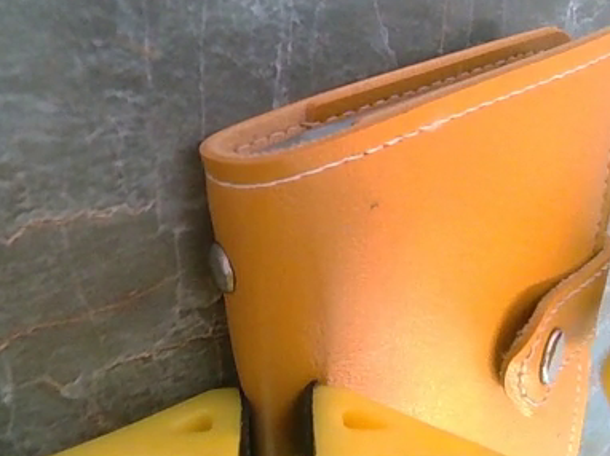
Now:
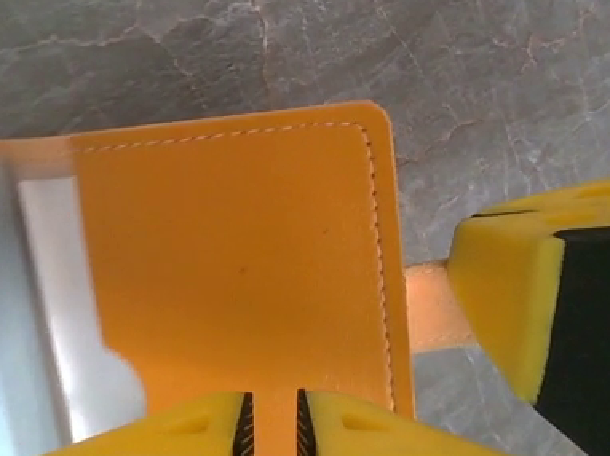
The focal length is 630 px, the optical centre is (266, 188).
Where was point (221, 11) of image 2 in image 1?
hidden
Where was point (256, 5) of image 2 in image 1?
out of view
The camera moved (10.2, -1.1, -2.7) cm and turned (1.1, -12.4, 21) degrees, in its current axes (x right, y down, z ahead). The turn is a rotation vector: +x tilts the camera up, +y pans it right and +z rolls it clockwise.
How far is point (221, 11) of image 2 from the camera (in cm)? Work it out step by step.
Same point in image 1: hidden, so can't triangulate
Estimated depth ≈ 15.3 cm
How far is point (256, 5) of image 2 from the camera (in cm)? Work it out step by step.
Same point in image 1: out of view, so can't triangulate
Estimated depth ≈ 15.8 cm
